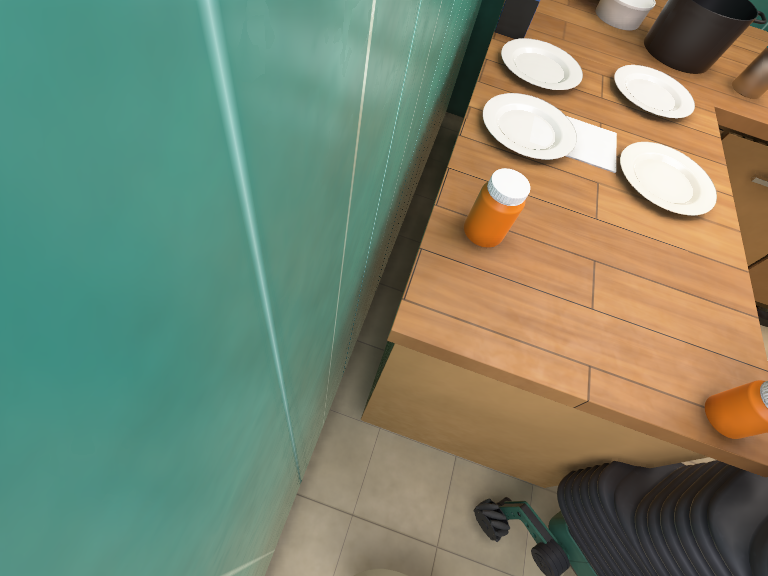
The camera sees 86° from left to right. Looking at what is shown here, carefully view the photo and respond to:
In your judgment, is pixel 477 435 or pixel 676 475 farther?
pixel 477 435

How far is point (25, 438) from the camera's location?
11.8 centimetres

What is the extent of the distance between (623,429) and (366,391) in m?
0.93

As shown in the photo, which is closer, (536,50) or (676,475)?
(676,475)

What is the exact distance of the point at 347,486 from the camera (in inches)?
55.96

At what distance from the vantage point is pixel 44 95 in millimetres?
89

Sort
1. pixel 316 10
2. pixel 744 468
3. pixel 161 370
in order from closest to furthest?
pixel 161 370, pixel 316 10, pixel 744 468

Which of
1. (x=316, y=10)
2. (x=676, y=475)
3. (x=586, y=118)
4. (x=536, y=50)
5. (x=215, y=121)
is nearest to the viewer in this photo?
(x=215, y=121)

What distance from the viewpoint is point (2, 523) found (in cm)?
12.1

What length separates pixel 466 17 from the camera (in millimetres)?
1342

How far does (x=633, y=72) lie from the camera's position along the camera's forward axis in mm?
1325

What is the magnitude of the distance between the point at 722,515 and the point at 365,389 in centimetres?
109.7

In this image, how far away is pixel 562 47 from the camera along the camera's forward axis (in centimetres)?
137.1

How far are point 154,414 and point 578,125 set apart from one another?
1.27 m

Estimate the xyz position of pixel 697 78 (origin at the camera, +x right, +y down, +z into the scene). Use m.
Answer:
(1.069, -0.715, 1.405)

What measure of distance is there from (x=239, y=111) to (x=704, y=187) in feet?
4.23

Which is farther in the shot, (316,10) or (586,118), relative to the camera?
(586,118)

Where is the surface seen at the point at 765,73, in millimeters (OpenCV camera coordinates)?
(1223, -688, 1321)

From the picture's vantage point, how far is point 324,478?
56.02 inches

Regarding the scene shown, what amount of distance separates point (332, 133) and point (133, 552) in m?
0.29

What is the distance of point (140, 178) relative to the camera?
126mm

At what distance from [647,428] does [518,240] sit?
43.4 centimetres

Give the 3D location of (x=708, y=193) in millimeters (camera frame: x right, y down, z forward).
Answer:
(839, -244, 1065)
